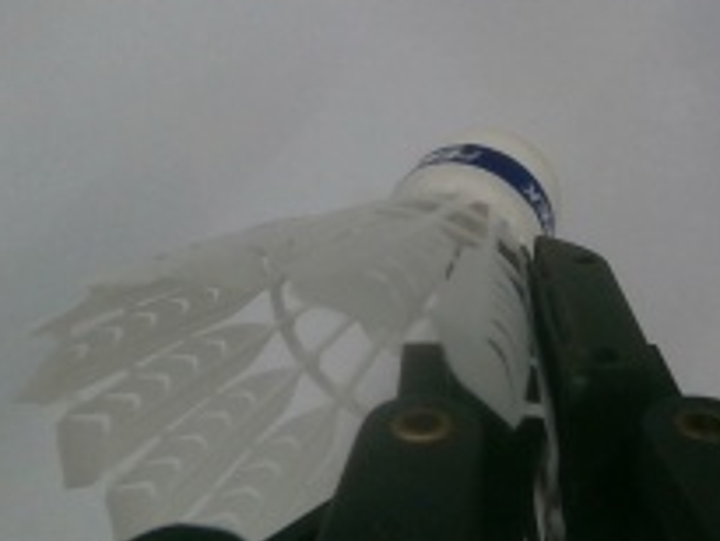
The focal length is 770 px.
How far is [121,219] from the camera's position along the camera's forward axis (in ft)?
0.740

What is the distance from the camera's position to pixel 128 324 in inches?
8.47

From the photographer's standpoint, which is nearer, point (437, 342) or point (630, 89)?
point (437, 342)

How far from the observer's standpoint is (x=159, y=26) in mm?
248

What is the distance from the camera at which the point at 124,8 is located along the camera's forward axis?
248 millimetres

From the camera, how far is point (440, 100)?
0.260 metres

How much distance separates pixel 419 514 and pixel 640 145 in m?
0.239

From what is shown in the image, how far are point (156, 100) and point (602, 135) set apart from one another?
15.2cm

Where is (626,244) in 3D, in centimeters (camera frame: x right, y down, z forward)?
(9.3, -0.9, 25.5)

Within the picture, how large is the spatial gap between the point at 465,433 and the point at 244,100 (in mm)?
192

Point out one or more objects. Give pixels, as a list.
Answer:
- shuttlecock [282,317]

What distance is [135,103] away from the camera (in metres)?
0.238

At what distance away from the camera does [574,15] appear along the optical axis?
28.4cm

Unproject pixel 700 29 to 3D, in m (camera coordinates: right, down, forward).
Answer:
(0.139, -0.098, 0.295)

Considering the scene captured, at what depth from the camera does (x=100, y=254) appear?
22.1 centimetres

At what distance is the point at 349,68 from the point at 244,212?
0.064 meters

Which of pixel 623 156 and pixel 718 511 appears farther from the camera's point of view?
pixel 623 156

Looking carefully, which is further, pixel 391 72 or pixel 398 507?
pixel 391 72
